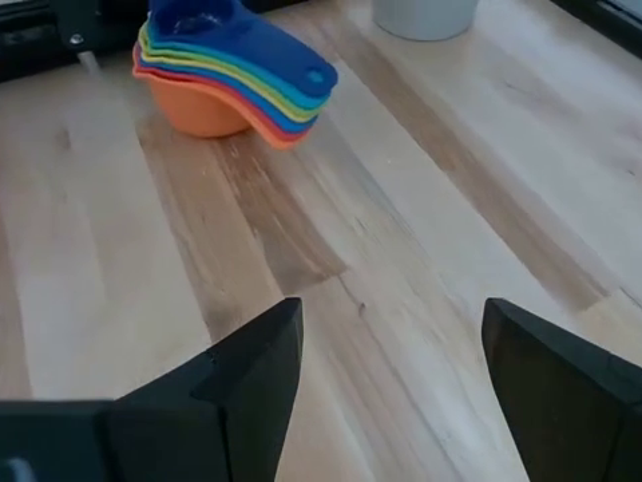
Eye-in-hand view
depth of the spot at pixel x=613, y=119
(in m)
0.311 metres

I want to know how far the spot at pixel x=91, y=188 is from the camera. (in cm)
30.1 centimetres

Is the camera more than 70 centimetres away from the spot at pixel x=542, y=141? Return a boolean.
false

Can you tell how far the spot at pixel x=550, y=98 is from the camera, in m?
0.328 metres

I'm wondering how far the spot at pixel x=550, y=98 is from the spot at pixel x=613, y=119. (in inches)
1.9 inches

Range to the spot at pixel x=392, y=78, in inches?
13.9 inches

